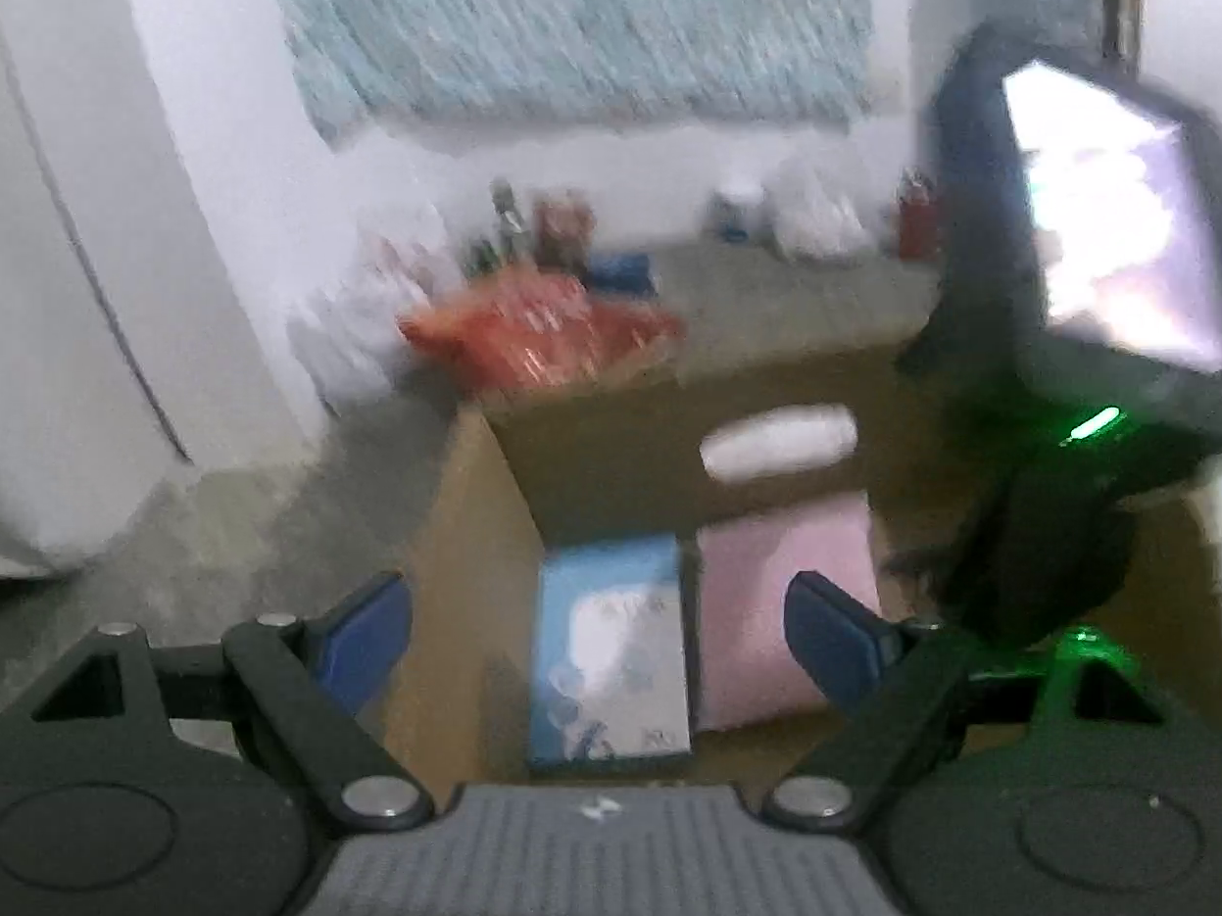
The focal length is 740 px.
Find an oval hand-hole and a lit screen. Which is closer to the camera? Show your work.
Oval hand-hole: at (778, 438), depth ≈ 35.4 cm
Lit screen: at (1120, 233), depth ≈ 12.7 cm
Depths: 12.7 < 35.4
Closer: lit screen
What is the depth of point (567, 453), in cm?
36.5
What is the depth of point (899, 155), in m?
1.502
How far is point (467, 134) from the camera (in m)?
1.490
